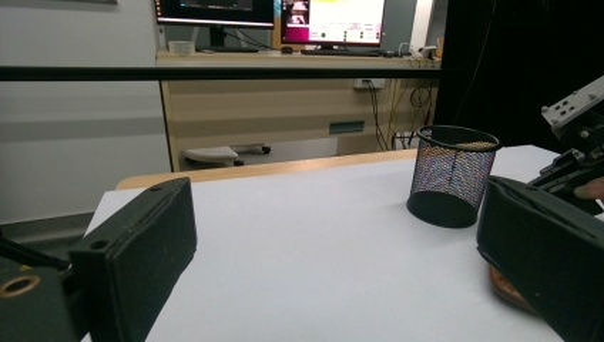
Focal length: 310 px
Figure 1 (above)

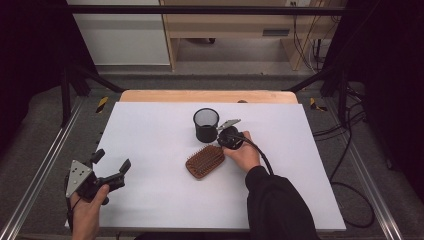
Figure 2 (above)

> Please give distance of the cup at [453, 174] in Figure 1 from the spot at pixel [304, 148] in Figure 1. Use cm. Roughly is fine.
213 centimeters.
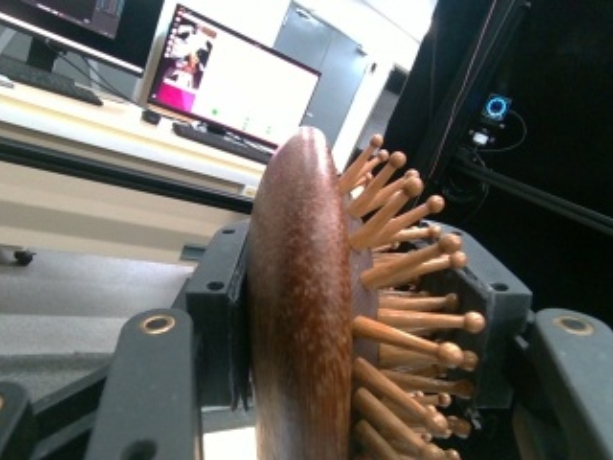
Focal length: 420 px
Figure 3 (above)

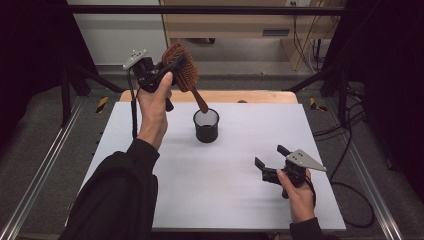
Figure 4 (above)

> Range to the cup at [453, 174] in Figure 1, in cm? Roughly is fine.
33 centimeters.
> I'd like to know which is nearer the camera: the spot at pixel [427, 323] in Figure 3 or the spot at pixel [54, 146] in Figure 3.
The spot at pixel [427, 323] in Figure 3.
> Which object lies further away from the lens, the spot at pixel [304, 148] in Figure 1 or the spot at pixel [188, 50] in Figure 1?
The spot at pixel [304, 148] in Figure 1.
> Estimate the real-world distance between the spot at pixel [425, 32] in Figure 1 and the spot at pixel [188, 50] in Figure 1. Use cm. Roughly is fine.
433 centimeters.
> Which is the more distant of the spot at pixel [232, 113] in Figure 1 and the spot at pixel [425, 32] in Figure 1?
The spot at pixel [425, 32] in Figure 1.
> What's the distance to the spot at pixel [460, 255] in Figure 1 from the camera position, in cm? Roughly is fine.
31 centimeters.
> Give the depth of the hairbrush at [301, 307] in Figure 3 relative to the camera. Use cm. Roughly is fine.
7 centimeters.
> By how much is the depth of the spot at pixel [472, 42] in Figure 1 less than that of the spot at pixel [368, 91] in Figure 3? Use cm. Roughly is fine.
340 centimeters.
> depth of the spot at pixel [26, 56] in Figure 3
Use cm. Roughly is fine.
144 centimeters.
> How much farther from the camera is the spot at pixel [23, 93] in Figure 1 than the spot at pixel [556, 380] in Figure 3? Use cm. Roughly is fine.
105 centimeters.
